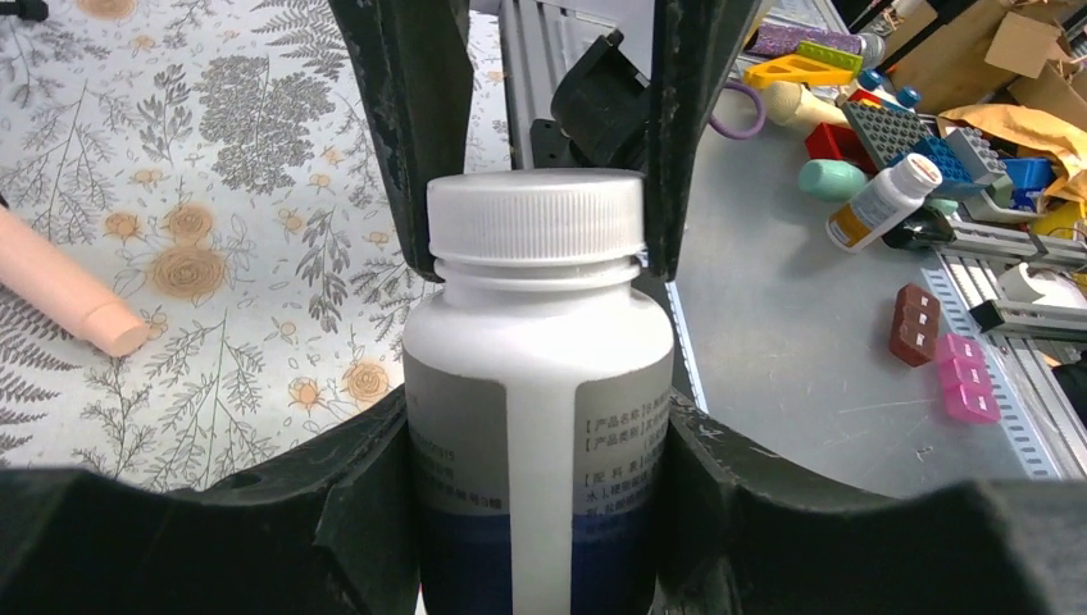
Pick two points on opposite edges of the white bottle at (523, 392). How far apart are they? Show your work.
Real size ≈ 4.6 cm
Edge pixels: (405, 392), (669, 392)
Size in pixels = 669 − 405 = 264 px
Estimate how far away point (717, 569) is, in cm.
7.6
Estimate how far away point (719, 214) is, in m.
0.561
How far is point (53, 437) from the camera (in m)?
0.299
